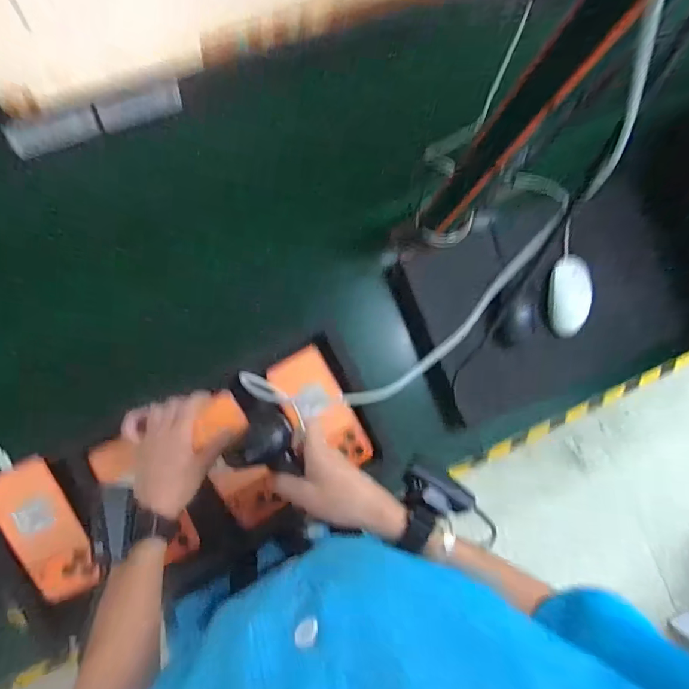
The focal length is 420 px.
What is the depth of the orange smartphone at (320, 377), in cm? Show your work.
Edges: (294, 352), (362, 465)
Real span across the view ~ 17.5 cm
Apparent span = sqrt((362 - 294)**2 + (465 - 352)**2) = 132 px
Depth = focal length * real span / apparent span = 420 * 17.5 / 132 = 55.7 cm
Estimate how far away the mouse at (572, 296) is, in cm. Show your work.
Edges: (573, 254), (566, 338)
Real span across the view ~ 13.4 cm
Apparent span = sqrt((573 - 566)**2 + (338 - 254)**2) = 84 px
Depth = focal length * real span / apparent span = 420 * 13.4 / 84 = 67.0 cm
